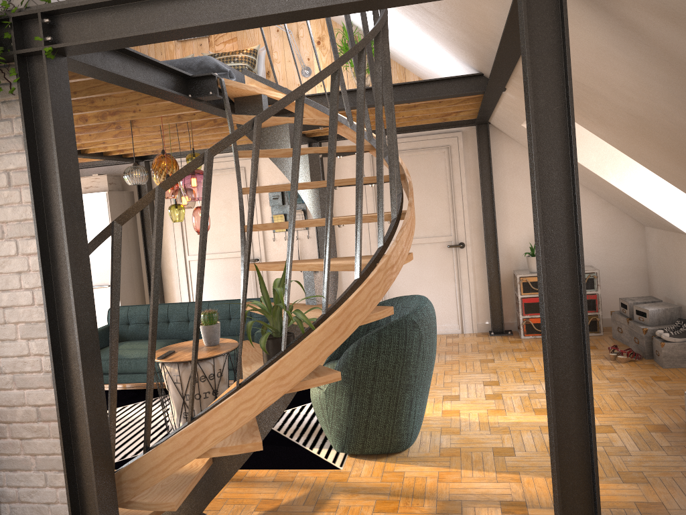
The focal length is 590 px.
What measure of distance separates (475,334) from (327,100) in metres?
3.59

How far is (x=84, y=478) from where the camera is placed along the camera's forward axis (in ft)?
8.06

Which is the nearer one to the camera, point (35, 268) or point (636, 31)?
point (636, 31)

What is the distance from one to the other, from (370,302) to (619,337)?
4.15 m

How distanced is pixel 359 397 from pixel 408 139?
3.80m

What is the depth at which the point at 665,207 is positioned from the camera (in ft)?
17.1

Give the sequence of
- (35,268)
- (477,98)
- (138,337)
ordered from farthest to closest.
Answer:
(138,337), (477,98), (35,268)

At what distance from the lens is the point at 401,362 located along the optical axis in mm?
3648

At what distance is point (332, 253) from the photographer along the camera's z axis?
136 inches

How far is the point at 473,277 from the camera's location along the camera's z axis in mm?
6807

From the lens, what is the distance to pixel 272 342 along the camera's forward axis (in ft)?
9.04

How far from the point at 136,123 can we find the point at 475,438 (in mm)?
3440

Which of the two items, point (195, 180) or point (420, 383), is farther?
point (195, 180)

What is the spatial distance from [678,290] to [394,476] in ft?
11.8

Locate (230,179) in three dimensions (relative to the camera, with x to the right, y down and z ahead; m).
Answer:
(-1.38, -0.65, 7.25)

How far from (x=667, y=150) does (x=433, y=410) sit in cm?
248

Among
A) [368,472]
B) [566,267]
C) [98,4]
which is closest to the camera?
[566,267]

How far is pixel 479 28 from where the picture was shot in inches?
129

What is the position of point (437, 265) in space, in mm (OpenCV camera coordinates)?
(1096, 381, 6860)

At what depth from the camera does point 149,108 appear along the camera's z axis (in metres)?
4.23

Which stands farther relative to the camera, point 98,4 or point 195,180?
point 195,180

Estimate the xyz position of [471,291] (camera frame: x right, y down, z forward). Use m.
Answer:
(1.47, 0.68, 6.79)

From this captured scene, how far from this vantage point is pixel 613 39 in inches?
89.1
